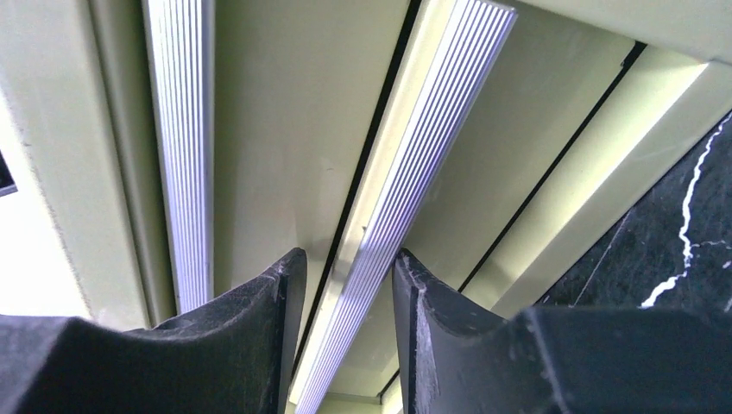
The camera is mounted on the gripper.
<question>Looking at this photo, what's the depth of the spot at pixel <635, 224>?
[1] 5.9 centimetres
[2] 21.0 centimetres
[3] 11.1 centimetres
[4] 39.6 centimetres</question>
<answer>[3] 11.1 centimetres</answer>
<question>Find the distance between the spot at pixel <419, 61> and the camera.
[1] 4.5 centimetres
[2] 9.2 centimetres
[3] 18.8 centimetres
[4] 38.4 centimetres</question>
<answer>[2] 9.2 centimetres</answer>
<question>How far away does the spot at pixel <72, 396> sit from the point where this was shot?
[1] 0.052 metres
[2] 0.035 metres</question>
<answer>[2] 0.035 metres</answer>
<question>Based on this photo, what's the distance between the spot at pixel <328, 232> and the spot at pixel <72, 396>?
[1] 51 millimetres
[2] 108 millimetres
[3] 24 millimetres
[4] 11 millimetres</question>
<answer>[2] 108 millimetres</answer>
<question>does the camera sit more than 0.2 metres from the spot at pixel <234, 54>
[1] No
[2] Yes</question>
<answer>[1] No</answer>
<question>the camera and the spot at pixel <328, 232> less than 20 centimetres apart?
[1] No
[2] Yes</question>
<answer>[2] Yes</answer>
